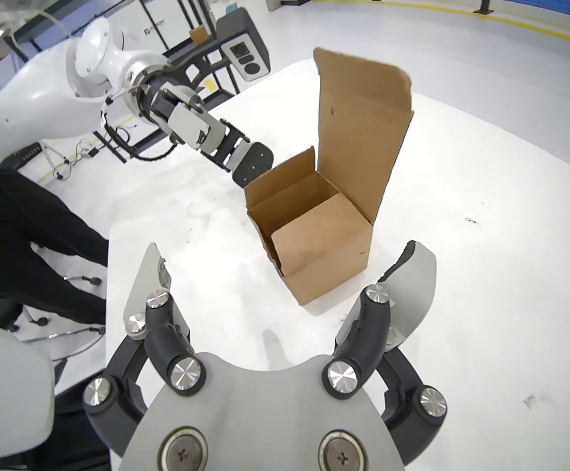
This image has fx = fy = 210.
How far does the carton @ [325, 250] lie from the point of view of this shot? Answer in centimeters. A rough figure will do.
16 centimeters.
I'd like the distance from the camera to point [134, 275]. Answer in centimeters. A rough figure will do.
32 centimeters.
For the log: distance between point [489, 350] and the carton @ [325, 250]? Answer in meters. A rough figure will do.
0.15 meters.
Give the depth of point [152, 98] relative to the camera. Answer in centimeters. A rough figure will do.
23 centimeters.
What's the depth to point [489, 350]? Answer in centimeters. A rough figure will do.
16 centimeters.
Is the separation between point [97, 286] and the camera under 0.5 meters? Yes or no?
No.
